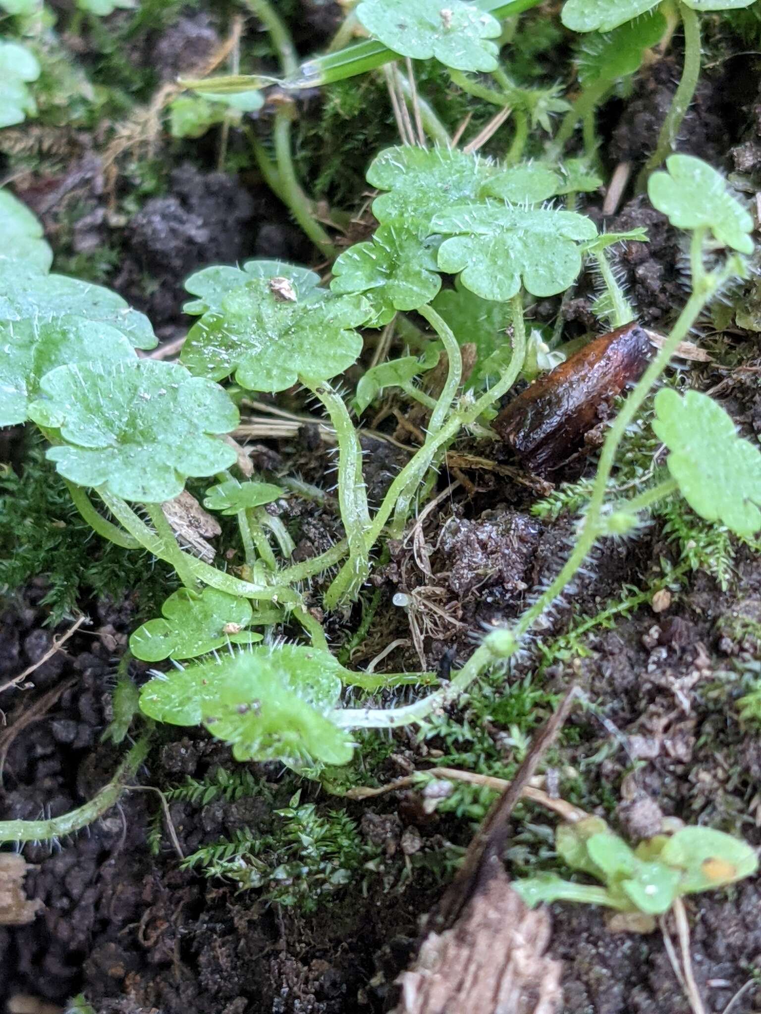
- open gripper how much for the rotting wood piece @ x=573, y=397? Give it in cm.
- The real-world width of the rotting wood piece @ x=573, y=397 is close to 0.6 centimeters.
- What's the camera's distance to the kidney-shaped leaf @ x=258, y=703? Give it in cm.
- The kidney-shaped leaf @ x=258, y=703 appears at a camera distance of 8.7 centimeters.
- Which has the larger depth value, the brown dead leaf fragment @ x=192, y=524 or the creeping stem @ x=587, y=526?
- Comparing the creeping stem @ x=587, y=526 and the brown dead leaf fragment @ x=192, y=524, the more distant object is the brown dead leaf fragment.
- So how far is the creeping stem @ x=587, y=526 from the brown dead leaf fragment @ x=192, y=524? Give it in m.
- Going straight from the creeping stem @ x=587, y=526 to the brown dead leaf fragment @ x=192, y=524 covers 0.039 meters.
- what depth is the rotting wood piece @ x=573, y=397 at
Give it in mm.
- The rotting wood piece @ x=573, y=397 appears at a camera distance of 106 millimeters.
